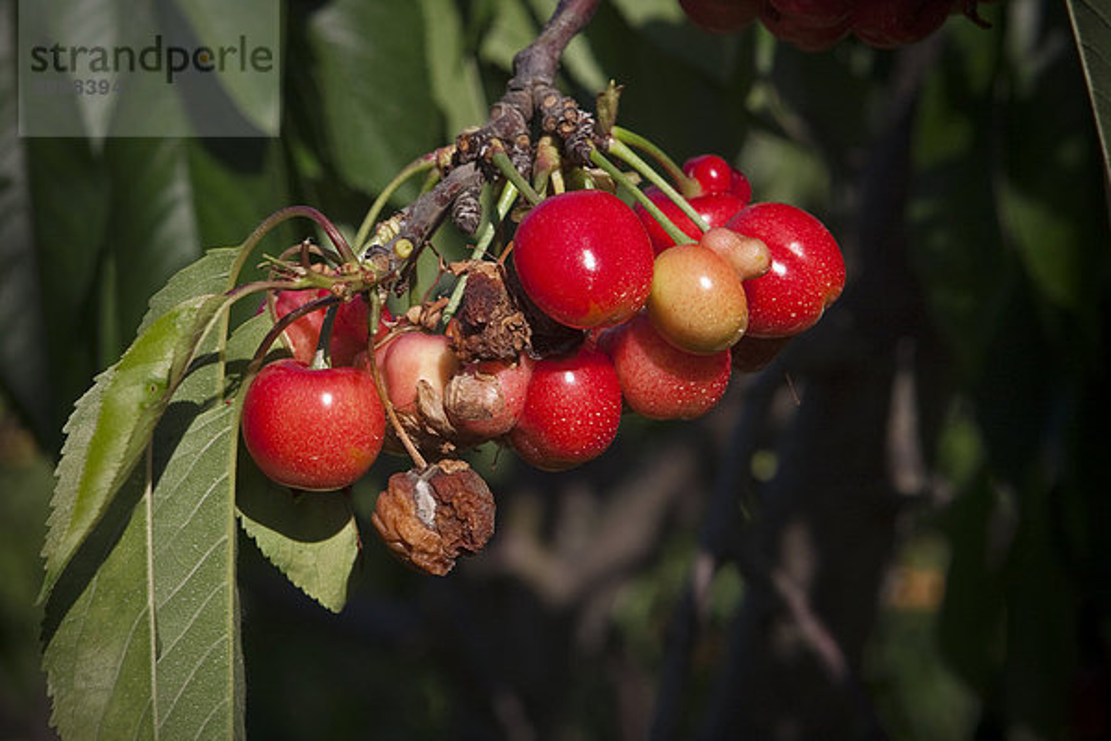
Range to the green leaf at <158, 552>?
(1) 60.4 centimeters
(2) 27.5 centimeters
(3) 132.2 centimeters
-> 2
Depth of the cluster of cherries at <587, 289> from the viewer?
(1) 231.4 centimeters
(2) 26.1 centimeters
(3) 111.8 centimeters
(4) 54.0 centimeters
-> 2
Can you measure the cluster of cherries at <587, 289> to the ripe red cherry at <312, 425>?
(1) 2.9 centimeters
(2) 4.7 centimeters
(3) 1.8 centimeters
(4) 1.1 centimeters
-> 2
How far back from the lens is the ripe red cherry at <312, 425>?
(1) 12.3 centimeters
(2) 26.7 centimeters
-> 2
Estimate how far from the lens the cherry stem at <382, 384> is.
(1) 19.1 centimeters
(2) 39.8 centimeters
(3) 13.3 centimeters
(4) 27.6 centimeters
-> 4
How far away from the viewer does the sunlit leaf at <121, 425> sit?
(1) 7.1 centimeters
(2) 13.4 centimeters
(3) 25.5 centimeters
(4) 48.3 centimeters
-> 3
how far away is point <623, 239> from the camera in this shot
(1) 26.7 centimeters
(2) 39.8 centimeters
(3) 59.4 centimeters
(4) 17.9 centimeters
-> 1
